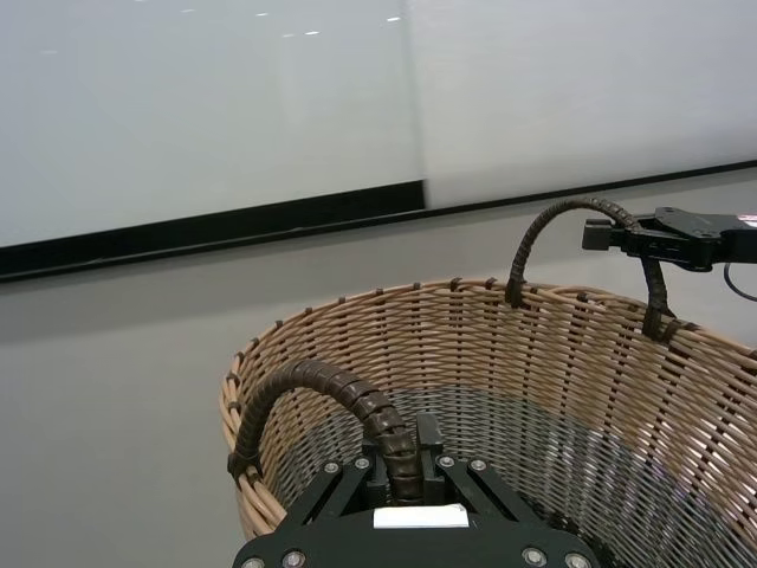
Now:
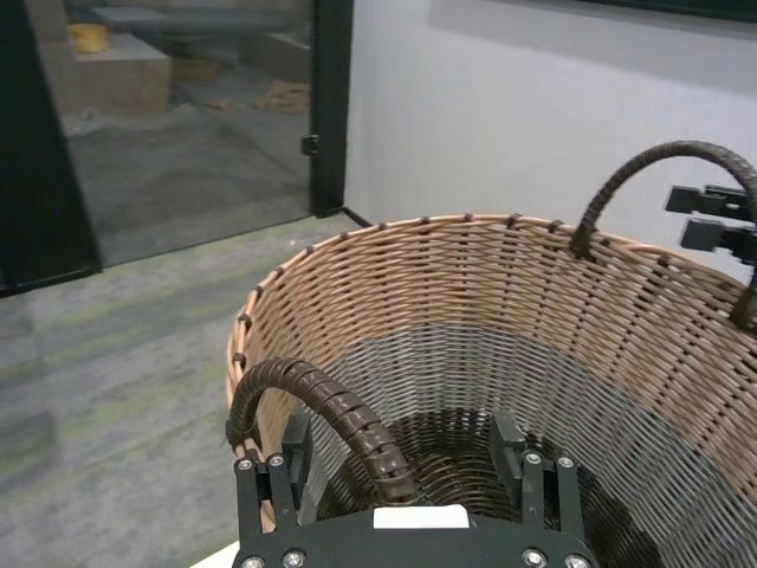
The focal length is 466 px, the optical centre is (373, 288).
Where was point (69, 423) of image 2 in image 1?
out of view
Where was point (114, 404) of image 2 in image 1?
out of view
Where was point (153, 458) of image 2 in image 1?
out of view
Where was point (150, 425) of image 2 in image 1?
out of view
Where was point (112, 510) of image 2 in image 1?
out of view
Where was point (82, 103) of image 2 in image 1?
hidden
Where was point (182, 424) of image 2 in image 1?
out of view
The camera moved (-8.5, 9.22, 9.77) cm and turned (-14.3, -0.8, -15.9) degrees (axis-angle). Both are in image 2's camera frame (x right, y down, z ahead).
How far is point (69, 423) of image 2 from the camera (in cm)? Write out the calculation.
Same point in image 1: out of view, so can't triangulate
Estimated depth ≈ 118.2 cm
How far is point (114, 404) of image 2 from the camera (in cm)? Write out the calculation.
Same point in image 1: out of view, so can't triangulate
Estimated depth ≈ 124.2 cm
